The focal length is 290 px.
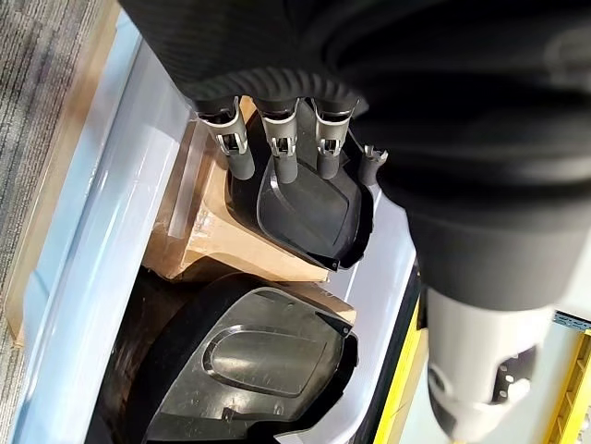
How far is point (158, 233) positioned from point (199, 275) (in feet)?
0.17

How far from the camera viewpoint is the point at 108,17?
0.43m

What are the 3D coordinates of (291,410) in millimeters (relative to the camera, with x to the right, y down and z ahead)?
(-13, 210, 353)

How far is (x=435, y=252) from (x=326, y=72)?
47 millimetres

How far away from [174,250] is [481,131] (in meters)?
0.24

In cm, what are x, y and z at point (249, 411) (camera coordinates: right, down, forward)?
(-5.4, 17.9, 30.0)

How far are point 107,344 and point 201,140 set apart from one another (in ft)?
0.57

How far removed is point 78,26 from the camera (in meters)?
0.50

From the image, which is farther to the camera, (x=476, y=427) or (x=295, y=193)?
(x=295, y=193)

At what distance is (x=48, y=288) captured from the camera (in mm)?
333

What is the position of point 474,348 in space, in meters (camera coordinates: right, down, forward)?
(0.038, 0.024, 0.064)

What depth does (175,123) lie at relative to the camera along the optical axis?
0.459ft

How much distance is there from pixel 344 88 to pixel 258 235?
21.0cm

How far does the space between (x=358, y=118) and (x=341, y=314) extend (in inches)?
15.55

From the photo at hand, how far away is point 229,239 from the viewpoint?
27.4cm

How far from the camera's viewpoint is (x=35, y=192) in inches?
19.54

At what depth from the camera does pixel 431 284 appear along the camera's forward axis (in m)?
0.07

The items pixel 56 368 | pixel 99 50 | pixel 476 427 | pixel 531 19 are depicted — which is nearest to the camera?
pixel 531 19

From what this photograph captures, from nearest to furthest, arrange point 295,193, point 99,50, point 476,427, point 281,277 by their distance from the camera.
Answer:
point 476,427, point 295,193, point 281,277, point 99,50

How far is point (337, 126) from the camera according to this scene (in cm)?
14.6

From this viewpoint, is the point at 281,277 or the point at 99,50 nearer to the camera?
the point at 281,277

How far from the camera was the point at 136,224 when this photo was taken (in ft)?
0.45
